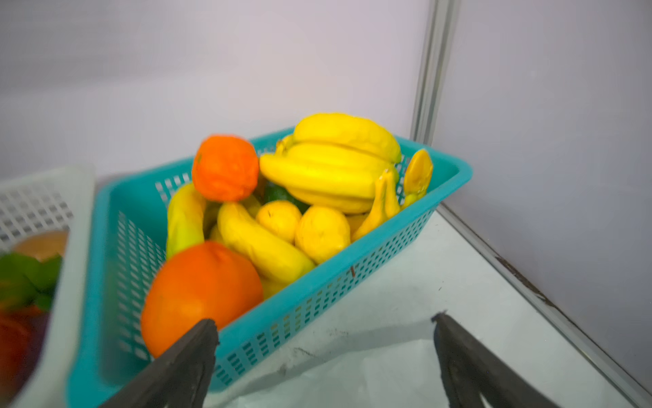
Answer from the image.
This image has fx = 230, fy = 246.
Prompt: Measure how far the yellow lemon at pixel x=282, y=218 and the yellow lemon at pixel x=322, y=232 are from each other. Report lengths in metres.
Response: About 0.051 meters.

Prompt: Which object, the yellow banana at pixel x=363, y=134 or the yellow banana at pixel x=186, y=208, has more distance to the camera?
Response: The more distant is the yellow banana at pixel x=363, y=134.

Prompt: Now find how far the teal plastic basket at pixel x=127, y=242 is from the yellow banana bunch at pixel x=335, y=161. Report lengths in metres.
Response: I get 0.215 meters.

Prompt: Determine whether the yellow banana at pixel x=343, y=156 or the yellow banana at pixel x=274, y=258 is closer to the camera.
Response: Should be the yellow banana at pixel x=274, y=258.

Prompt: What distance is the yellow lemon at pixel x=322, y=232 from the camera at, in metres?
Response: Approximately 0.205 meters.

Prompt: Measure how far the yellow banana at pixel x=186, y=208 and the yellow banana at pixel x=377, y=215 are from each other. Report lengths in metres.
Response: I get 0.182 meters.

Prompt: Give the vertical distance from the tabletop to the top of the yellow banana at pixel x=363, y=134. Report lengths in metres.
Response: It reaches 0.153 meters.

